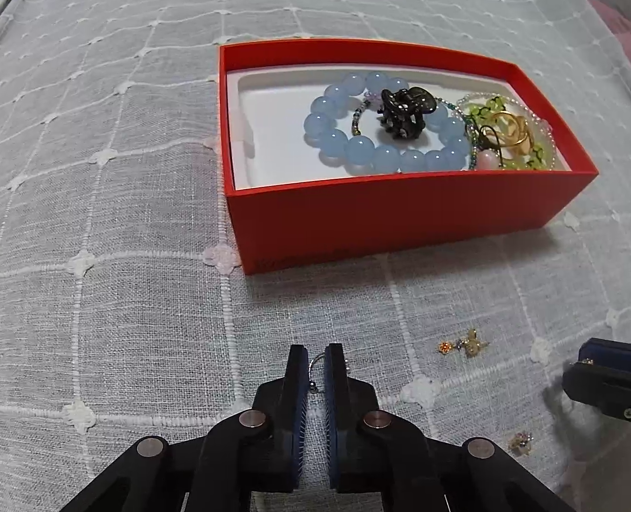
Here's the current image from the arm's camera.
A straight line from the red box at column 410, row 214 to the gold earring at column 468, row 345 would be 6.5 cm long.
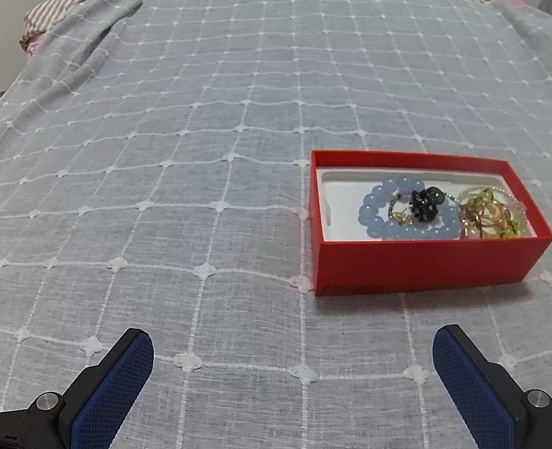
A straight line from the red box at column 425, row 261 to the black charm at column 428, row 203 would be 4.5 cm long.
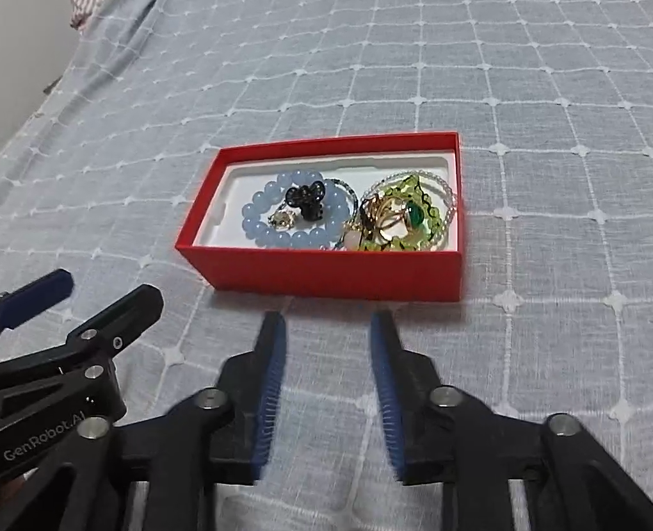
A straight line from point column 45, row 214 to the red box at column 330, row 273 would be 44.0 cm long.
